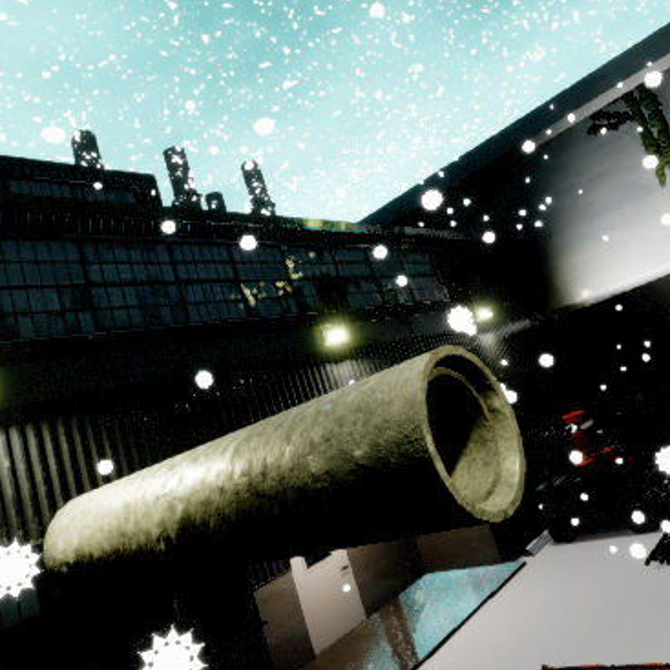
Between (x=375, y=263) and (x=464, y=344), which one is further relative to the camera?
(x=464, y=344)

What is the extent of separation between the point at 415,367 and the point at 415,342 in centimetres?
959

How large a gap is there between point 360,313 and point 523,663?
6.47 meters

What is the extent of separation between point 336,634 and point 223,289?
683 cm

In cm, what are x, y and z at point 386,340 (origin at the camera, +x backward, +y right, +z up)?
(-1228, 109, -6)

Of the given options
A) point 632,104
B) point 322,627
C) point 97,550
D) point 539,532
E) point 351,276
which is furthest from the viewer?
point 632,104

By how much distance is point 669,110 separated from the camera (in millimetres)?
15518

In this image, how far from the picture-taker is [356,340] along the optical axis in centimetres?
1161

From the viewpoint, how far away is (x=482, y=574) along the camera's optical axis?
1226cm

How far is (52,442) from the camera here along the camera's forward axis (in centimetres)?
706

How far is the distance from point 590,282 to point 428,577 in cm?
987

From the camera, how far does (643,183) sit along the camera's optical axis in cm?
1618

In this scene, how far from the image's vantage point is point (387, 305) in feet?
42.2

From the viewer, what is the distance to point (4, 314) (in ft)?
23.9

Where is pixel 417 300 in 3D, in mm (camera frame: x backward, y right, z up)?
(-13940, 1995, 887)

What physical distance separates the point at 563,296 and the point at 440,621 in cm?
1108

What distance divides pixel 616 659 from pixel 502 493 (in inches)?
210

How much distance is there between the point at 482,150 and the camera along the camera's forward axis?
18219 millimetres

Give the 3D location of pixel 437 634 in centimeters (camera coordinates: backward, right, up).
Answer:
(-1003, 170, -485)

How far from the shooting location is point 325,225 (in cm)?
1196

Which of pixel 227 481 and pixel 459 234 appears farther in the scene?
pixel 459 234

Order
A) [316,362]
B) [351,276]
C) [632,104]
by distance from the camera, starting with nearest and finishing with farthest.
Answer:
[316,362]
[351,276]
[632,104]

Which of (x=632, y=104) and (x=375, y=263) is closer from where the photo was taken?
(x=375, y=263)
